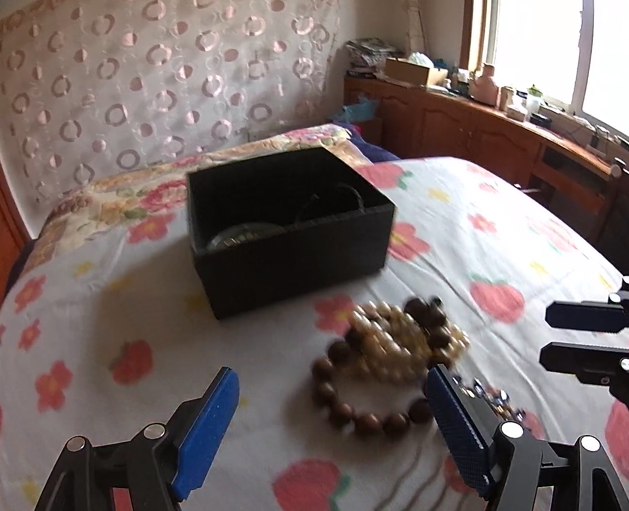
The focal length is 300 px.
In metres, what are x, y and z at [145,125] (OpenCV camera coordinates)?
(-1.071, -0.855, 1.561)

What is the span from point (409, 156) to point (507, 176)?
2.227 ft

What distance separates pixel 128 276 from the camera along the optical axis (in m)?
0.226

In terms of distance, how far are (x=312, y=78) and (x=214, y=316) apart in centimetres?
212.0

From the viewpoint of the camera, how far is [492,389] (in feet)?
0.462

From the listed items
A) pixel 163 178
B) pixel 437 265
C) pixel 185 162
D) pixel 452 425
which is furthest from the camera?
pixel 185 162

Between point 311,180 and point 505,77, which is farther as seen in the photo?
point 505,77

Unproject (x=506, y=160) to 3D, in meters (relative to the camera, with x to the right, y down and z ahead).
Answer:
(0.866, -0.469, 1.128)

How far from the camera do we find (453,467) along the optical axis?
10.9 cm

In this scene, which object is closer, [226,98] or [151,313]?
[151,313]

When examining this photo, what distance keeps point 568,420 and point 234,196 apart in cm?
31.3

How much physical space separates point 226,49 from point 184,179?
1134 millimetres

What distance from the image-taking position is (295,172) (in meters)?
0.275

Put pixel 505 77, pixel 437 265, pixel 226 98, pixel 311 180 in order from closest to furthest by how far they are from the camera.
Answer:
pixel 437 265 < pixel 311 180 < pixel 505 77 < pixel 226 98

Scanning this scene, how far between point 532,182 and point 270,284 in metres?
1.357

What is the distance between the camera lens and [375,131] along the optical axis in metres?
1.813

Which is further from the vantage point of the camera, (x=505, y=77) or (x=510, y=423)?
(x=505, y=77)

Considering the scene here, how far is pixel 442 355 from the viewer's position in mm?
138

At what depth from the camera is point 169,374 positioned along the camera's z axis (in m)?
0.156

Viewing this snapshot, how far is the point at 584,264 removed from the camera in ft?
0.760

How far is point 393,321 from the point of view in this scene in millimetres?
162

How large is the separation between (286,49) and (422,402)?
2.144 metres

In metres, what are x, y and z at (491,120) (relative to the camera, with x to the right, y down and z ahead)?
(0.806, -0.663, 1.129)
